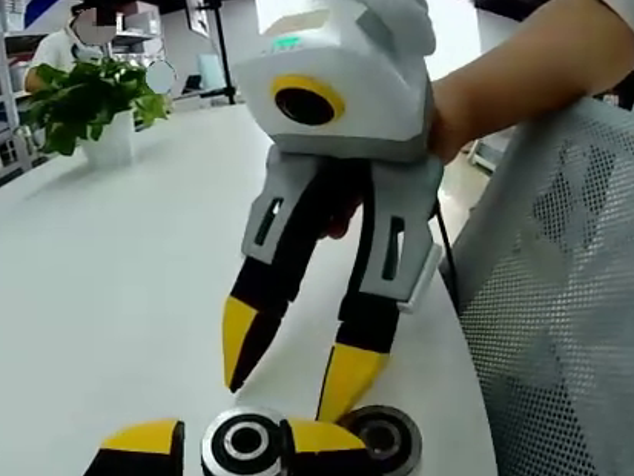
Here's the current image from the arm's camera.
### Give me the range from the camera to the spot at (19, 297). Roughly is fine. Don't use digits.
twenty-two centimetres

### Give me the range from the camera to the spot at (277, 424). Roughly is fine. Don't use digits.
thirteen centimetres

### Give me the range from the camera to the spot at (324, 303). Roughly is fine. Don't use digits.
twenty-three centimetres

### Give me the range from the camera to the spot at (8, 100). Roughly is fine. Don't use digits.
one hundred thirty-three centimetres

### Give me the range from the camera to the spot at (14, 174). Roughly is fine. Don't use digits.
one hundred seventy-three centimetres

### Give me the range from the camera to the spot at (524, 324). Roughly is fine. Don't use digits.
nineteen centimetres

